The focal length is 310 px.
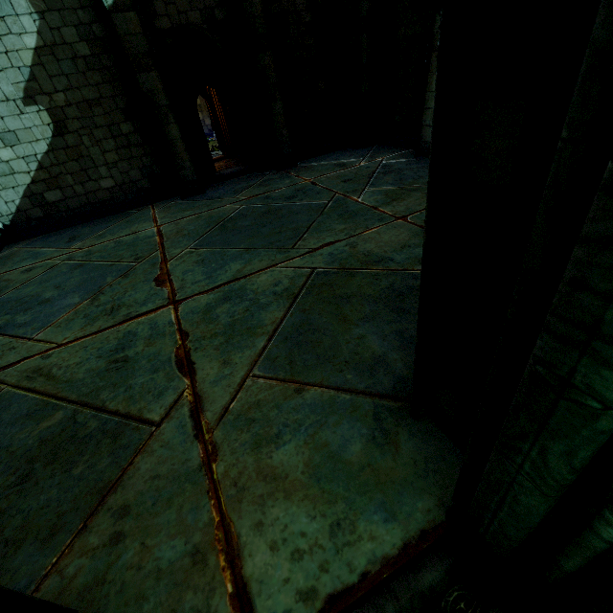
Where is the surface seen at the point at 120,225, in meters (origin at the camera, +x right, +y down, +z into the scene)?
(-5.02, -2.18, 8.27)

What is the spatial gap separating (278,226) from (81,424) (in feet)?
15.5

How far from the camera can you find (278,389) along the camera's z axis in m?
3.06

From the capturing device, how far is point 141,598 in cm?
193

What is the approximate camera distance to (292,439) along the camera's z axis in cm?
262

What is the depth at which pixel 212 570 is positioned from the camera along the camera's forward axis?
1.99 m

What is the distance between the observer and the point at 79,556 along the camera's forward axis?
2174mm

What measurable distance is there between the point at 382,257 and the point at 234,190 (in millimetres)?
6267

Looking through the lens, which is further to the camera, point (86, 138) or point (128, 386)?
point (86, 138)

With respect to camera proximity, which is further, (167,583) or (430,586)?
(167,583)

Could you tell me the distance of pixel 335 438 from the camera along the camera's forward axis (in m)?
2.56

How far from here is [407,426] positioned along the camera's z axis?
254 cm

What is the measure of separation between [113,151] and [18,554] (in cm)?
969

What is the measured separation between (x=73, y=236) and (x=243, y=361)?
7698mm

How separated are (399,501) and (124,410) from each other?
2738 mm

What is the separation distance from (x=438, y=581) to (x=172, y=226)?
788 cm

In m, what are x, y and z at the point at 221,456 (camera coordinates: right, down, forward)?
(-0.72, 1.27, 2.60)

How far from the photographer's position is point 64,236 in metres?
8.31

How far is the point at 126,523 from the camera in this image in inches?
90.4

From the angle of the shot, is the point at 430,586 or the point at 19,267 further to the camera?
the point at 19,267

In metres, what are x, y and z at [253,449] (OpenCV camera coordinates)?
(-0.45, 1.21, 2.60)

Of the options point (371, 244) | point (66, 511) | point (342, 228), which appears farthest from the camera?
point (342, 228)

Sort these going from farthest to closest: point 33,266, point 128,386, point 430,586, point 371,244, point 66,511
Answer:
1. point 33,266
2. point 371,244
3. point 128,386
4. point 66,511
5. point 430,586
